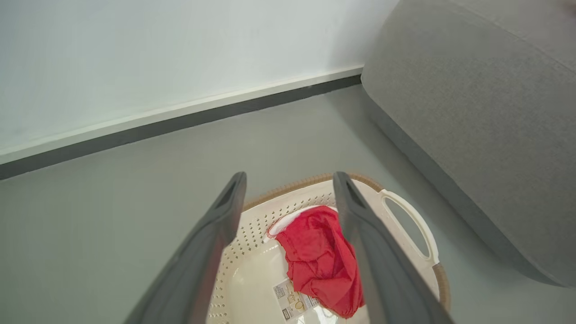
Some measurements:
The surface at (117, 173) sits 18 inches from the camera.
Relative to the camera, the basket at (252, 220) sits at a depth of 12 inches.
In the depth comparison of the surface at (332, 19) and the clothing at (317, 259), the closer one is the clothing at (317, 259).
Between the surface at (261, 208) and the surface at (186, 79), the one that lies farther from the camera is the surface at (186, 79).
